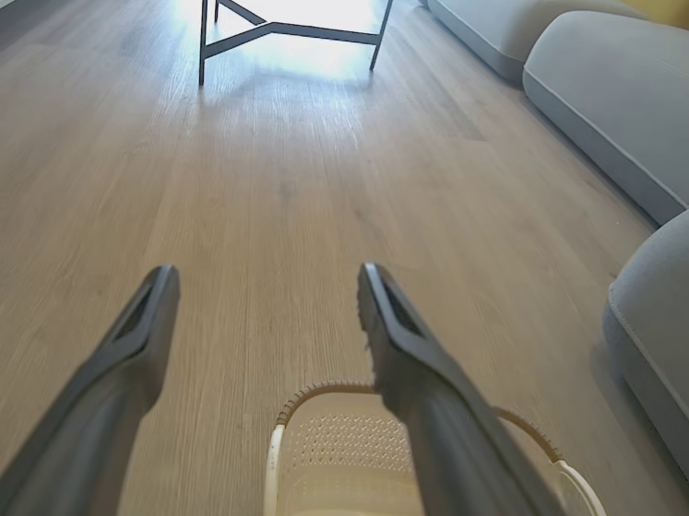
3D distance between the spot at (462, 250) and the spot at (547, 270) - 176 millimetres
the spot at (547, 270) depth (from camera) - 990 millimetres
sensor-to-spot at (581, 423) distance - 728 millimetres
